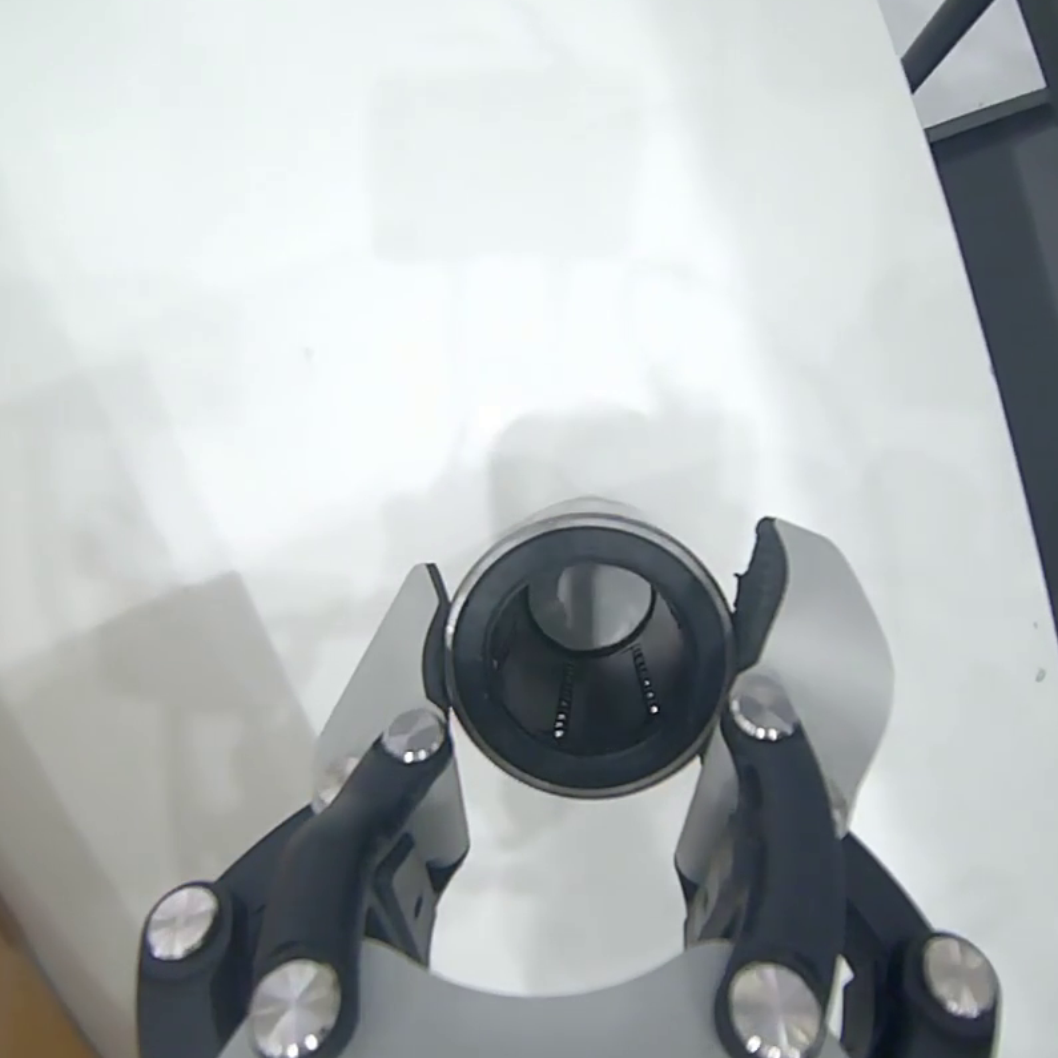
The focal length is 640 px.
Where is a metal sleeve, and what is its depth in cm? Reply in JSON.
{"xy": [588, 680], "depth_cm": 12.8}
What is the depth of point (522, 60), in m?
0.153
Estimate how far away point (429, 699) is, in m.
0.101
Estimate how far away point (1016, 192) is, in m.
0.683
